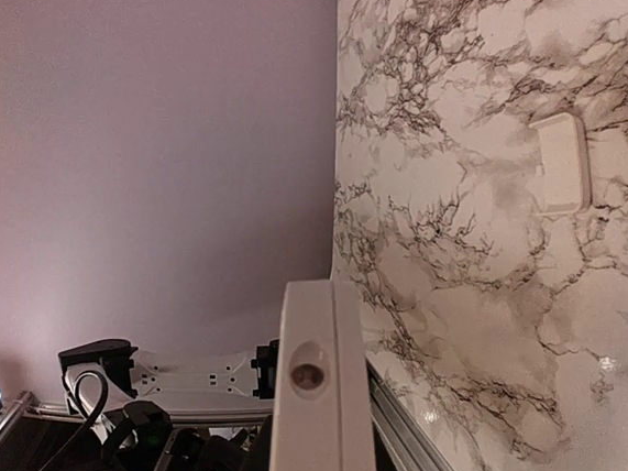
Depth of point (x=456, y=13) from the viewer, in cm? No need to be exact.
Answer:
27 cm
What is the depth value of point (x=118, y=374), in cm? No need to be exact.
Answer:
47 cm
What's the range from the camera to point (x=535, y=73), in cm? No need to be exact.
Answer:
20 cm
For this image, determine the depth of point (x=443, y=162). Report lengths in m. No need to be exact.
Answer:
0.32 m
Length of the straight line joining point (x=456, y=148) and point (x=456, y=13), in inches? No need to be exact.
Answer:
5 in
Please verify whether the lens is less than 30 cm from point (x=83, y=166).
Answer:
no
